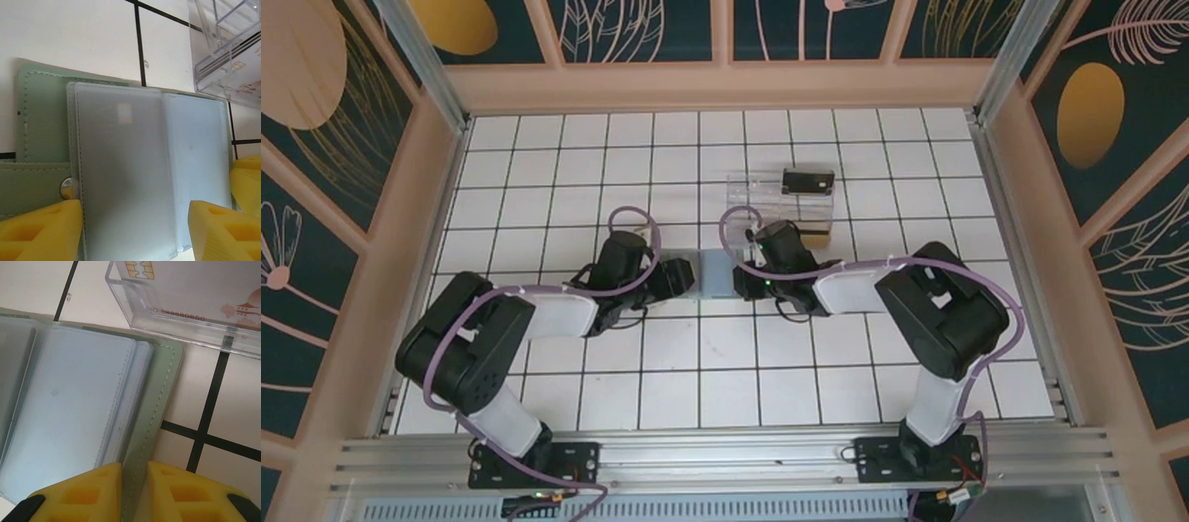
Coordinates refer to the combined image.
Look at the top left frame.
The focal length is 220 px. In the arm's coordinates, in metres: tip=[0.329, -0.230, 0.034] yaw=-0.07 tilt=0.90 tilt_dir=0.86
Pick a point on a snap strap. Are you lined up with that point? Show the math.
Snap strap: at (24, 185)
Where the gripper would land if lowered straight down: (117, 206)
Gap right in the image ≈ -0.042 m
Gap up in the image ≈ 0.011 m
Image right, in the arm's axes = (cos(yaw), sin(yaw)) = (cos(-0.07), sin(-0.07)) = (0.998, -0.070)
Image up, in the arm's axes = (-sin(yaw), cos(yaw)) = (0.070, 0.998)
Move = gap right · image right + gap up · image up = -0.042 · (0.998, -0.070) + 0.011 · (0.070, 0.998) = (-0.041, 0.014) m
Goal = tip + move = (0.329, -0.230) + (-0.041, 0.014) = (0.288, -0.216) m
Distance to move = √((-0.041)² + 0.014²) = 0.043 m
Lined up (within 0.02 m)? 0.043 ≥ 0.02, so no
